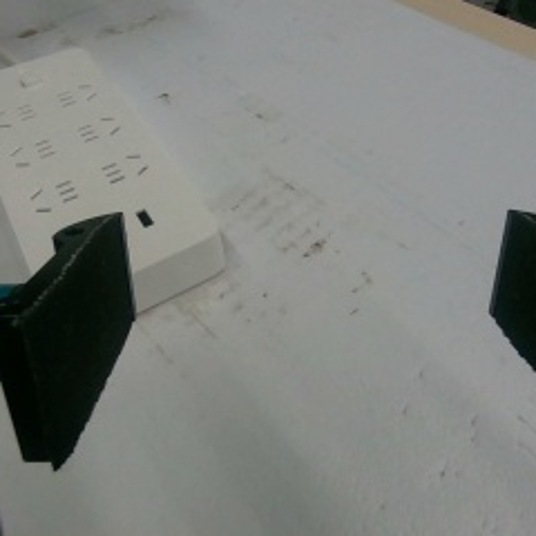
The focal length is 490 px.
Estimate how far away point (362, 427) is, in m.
0.20
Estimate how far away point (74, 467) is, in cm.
19.3
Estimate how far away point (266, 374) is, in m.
0.22
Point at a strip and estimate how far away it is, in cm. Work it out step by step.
Location: (85, 157)
Opposite edges: (8, 219), (157, 144)
Size in pixels = √((157 − 8)² + (219 − 144)²) = 167 px
True size ≈ 8.7 cm
Distance from the camera = focal length × true size ÷ size in pixels = 490 × 8.7 ÷ 167 = 25.5 cm
